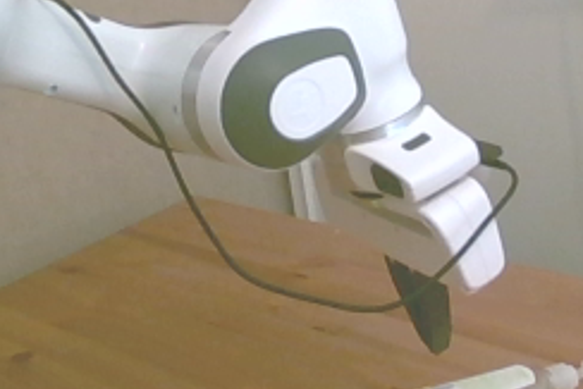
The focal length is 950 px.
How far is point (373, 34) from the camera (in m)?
0.649
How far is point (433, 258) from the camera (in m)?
0.682
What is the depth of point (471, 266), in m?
0.651
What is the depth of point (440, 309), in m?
0.754
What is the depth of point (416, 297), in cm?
75.3
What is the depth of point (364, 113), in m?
0.663
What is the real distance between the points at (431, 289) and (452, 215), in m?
0.120
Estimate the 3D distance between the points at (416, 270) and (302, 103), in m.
0.203
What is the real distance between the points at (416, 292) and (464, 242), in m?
0.119
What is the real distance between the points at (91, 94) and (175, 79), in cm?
6.2
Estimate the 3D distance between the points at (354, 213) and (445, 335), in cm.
12.3
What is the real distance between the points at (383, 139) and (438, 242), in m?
0.082
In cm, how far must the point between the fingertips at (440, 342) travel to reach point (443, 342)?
1.1
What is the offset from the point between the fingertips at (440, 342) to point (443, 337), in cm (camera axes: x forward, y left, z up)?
-1.3, -0.1, 0.7
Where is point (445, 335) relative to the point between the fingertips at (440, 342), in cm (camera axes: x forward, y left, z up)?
-1.2, -0.3, 0.9
